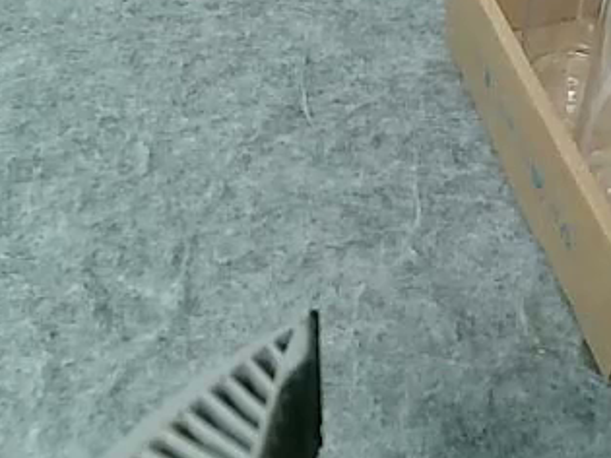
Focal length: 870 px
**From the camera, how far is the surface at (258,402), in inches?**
About 4.2in

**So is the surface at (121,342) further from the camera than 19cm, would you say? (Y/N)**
Y

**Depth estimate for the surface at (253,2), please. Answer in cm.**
About 34.9cm

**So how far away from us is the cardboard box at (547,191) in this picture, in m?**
About 0.253m

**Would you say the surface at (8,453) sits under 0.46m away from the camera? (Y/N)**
Y

